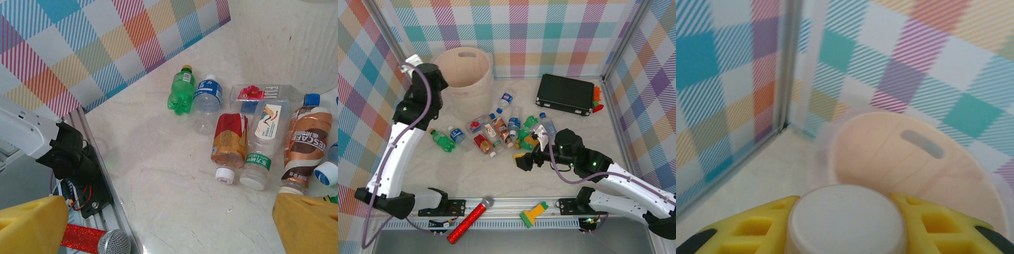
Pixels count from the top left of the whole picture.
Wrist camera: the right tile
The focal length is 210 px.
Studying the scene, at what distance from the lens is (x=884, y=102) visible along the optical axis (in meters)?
0.535

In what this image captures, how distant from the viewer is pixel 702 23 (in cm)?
32.6

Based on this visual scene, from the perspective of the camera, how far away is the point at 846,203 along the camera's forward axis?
73mm

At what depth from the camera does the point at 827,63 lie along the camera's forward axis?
545 millimetres

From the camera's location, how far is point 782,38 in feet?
1.701

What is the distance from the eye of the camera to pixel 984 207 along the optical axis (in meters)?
0.311

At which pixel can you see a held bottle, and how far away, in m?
(847, 216), 0.067 m

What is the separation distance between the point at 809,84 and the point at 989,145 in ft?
1.594

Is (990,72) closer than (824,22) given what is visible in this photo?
Yes

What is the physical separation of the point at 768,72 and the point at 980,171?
1.694 feet

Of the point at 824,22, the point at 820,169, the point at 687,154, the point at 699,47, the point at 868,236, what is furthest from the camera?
the point at 824,22

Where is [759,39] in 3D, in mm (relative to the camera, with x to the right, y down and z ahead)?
(-183, -195, 455)

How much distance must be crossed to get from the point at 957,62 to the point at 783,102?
19.22 inches

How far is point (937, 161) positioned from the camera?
403mm

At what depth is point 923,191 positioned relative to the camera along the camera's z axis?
1.436 feet

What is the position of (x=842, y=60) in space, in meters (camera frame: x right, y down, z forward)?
(0.002, -0.170, 0.521)

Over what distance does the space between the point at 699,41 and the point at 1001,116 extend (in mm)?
589

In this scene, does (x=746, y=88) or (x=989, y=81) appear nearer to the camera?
(x=989, y=81)
